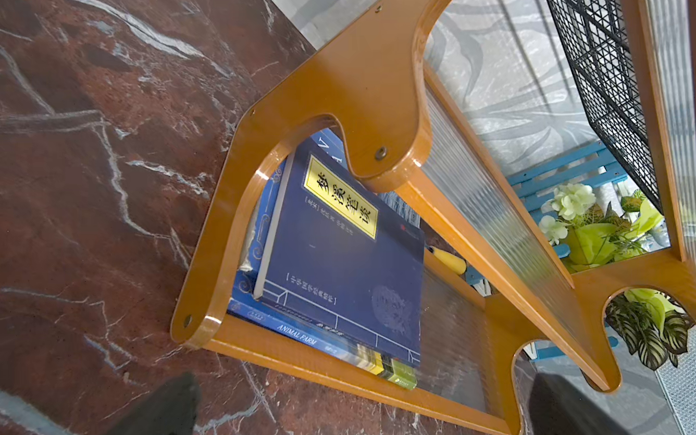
> If I'm looking through this camera, how far away is pixel <512, 339>? No need to be exact.
Approximately 54 cm
> Please report the distance between the lens and pixel <41, 350>. No need to be exact.
Approximately 17 cm
> distance from camera to pixel <679, 413>? No need to be exact.
Approximately 64 cm
